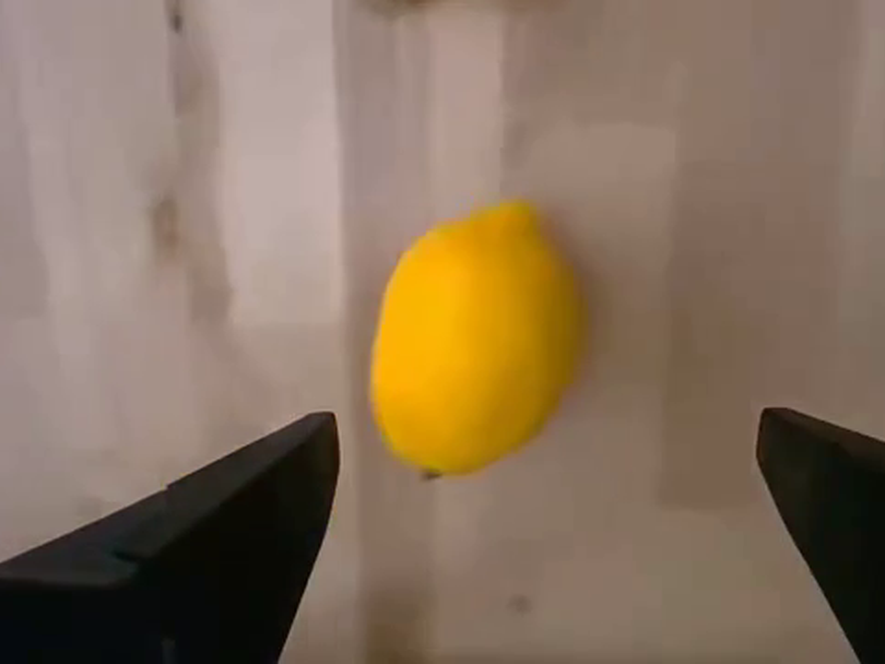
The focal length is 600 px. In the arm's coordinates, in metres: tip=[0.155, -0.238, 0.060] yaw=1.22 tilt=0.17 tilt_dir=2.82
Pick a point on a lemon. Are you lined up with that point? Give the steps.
Lemon: at (478, 340)
Going straight down, the gripper lands at: (534, 397)
Gap right in the image ≈ -0.013 m
Gap up in the image ≈ 0.014 m
Image right, in the arm's axes = (cos(yaw), sin(yaw)) = (cos(1.22), sin(1.22)) = (0.344, 0.939)
Image up, in the arm's axes = (-sin(yaw), cos(yaw)) = (-0.939, 0.344)
Move = gap right × image right + gap up × image up = -0.013 × (0.344, 0.939) + 0.014 × (-0.939, 0.344) = (-0.018, -0.007) m
Goal = tip + move = (0.155, -0.238) + (-0.018, -0.007) = (0.137, -0.245) m
Length of the move = √((-0.018)² + (-0.007)²) = 0.019 m
Lined up (within 0.02 m)? 0.019 < 0.02, so yes
